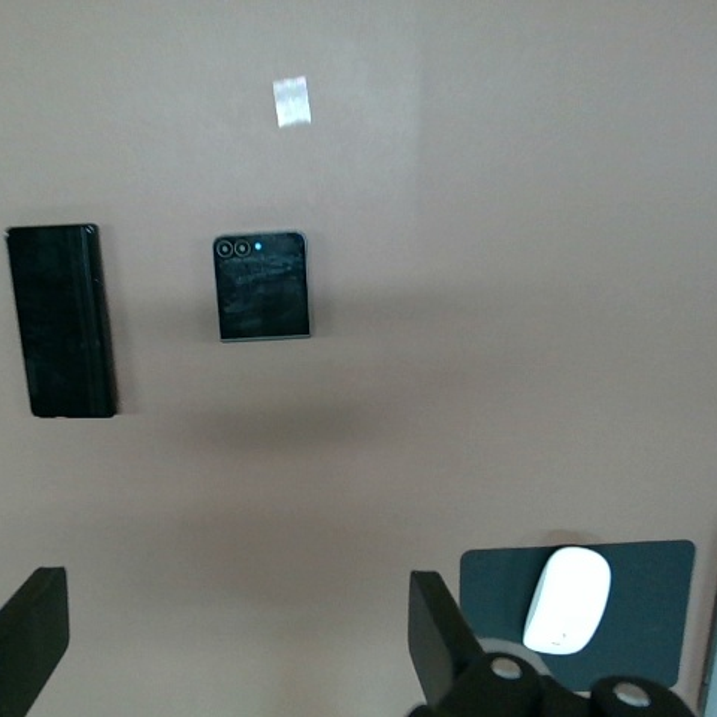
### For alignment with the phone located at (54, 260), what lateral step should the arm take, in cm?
left: 16.3 cm

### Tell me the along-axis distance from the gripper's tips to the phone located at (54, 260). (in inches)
roughly 11.7 in

